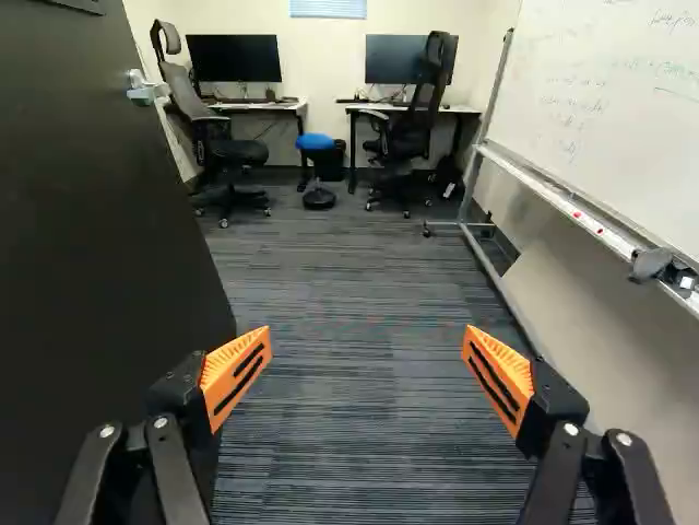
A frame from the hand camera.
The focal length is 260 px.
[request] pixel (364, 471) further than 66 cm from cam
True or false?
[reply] true
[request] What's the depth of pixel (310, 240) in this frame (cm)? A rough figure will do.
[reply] 201
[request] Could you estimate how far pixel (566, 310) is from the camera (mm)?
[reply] 1122
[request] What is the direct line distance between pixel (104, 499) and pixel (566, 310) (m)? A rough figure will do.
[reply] 1.44
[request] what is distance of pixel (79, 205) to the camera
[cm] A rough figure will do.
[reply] 43
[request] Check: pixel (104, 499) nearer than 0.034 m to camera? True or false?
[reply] false
